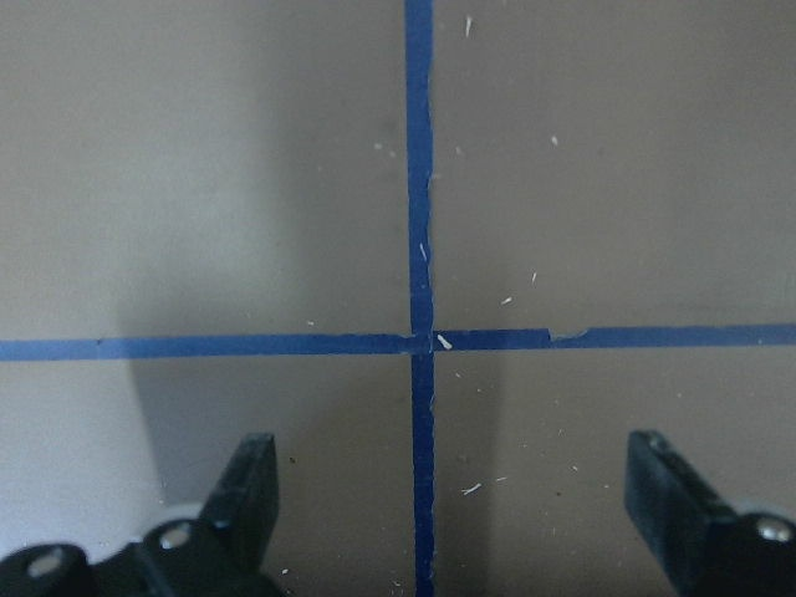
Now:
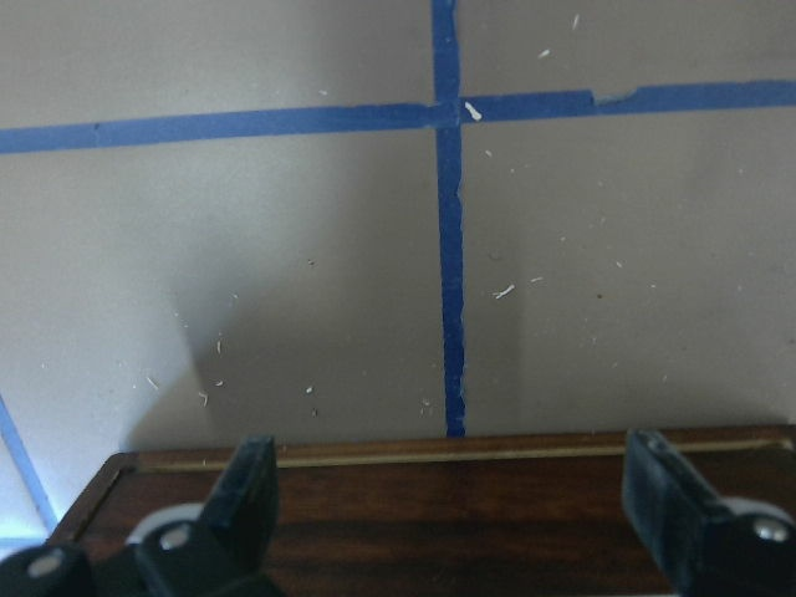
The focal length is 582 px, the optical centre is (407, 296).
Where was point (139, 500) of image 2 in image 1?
out of view
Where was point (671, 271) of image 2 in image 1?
[621, 475]
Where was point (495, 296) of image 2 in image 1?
[463, 492]
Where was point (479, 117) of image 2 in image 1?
[450, 347]
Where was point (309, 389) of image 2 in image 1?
[284, 571]
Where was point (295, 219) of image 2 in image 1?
[280, 424]
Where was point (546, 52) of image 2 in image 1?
[509, 300]
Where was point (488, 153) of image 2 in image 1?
[457, 375]
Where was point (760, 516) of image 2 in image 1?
on the gripper
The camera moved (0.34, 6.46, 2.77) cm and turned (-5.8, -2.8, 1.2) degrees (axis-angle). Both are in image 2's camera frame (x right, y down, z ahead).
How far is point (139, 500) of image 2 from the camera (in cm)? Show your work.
Same point in image 1: out of view, so can't triangulate
Depth ≈ 27.2 cm
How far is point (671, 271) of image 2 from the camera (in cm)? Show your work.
Same point in image 1: (621, 475)
Lens distortion: small
Without the rotation = (621, 475) rotated by (5.8, 2.8, -1.2) degrees = (651, 410)
Disparity in y = 410 - 271 = 139 px
Pixels from centre = 410 - 296 = 114 px
Depth = (focal length × move down - pixels from centre × move ahead) / disparity = (582 × 6.46 - 114 × 2.77) / 139 = (3759.72 - 315.78) / 139 = 3443.94 / 139 = 24.8 cm
